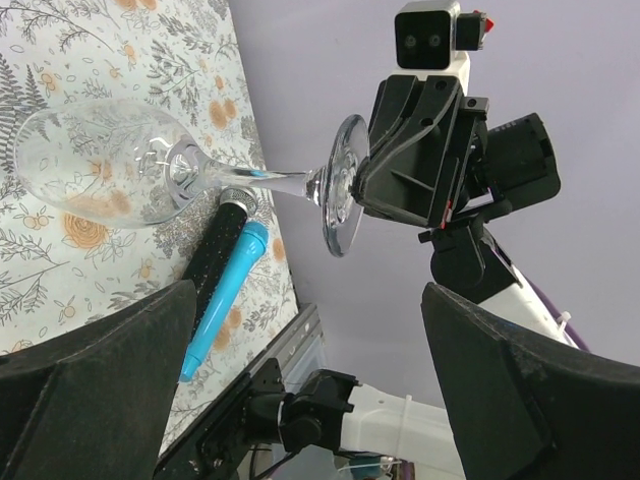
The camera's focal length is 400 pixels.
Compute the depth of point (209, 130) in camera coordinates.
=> 53.8 centimetres.
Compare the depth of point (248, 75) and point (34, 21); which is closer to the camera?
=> Point (34, 21).
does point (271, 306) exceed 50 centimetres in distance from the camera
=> Yes.
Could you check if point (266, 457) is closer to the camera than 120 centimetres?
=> Yes.
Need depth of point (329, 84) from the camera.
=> 66.5 centimetres.
